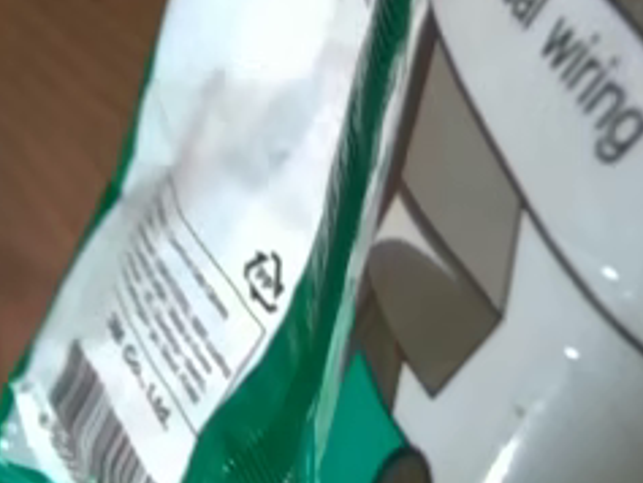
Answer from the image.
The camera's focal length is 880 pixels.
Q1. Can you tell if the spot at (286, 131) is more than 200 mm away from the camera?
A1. no

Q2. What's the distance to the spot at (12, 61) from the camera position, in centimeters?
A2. I'd say 21 cm.

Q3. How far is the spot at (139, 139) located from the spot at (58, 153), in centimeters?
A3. Around 4 cm.

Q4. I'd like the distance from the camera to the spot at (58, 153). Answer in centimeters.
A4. 20 cm or so.

